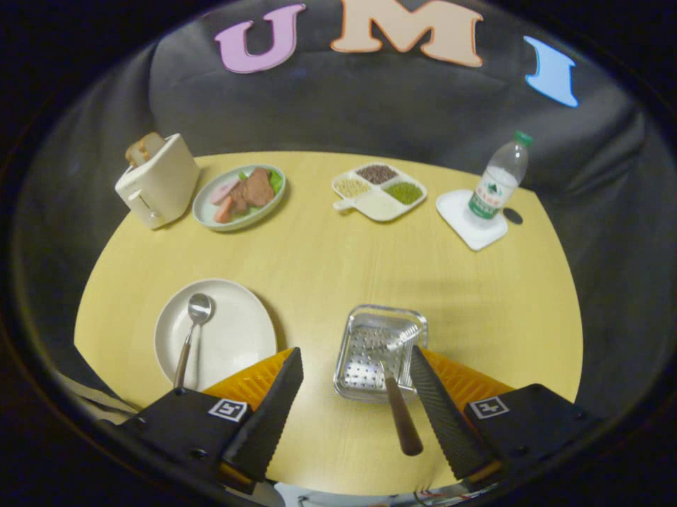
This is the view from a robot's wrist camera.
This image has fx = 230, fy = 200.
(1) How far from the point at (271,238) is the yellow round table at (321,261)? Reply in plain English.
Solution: Measured point to point, the yellow round table at (321,261) and the point at (271,238) are 0.110 m apart.
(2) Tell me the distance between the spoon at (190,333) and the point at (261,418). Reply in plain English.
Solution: The distance from the spoon at (190,333) to the point at (261,418) is 0.297 m.
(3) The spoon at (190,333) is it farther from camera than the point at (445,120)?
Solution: no
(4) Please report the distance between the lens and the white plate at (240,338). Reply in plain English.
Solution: The camera sees the white plate at (240,338) at a depth of 0.281 m.
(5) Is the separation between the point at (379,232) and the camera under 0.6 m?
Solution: yes
